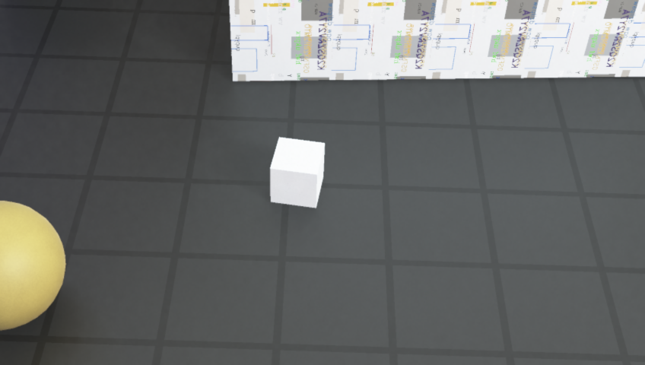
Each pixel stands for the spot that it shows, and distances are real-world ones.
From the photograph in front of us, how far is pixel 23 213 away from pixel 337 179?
0.168m

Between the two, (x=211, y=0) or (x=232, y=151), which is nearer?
(x=232, y=151)

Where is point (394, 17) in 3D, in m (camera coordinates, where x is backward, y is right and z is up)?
(-0.523, 0.041, 0.094)

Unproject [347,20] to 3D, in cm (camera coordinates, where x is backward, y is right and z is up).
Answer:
(-52.2, 1.4, 9.2)

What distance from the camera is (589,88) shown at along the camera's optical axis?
55.4 cm

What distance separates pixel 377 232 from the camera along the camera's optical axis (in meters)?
0.464

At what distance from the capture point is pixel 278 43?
0.531 meters

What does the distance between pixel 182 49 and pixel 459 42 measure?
17.0cm

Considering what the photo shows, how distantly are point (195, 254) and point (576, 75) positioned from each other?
0.264 meters

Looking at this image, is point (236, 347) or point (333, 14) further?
point (333, 14)

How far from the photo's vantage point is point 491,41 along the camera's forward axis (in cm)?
53.8

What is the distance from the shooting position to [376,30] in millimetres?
528

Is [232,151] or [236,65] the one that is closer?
[232,151]

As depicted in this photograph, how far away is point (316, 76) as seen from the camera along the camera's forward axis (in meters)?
0.549

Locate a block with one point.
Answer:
(297, 172)

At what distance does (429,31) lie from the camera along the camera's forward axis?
0.531 m

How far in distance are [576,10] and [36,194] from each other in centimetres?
31.6

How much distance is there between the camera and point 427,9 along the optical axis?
520 millimetres
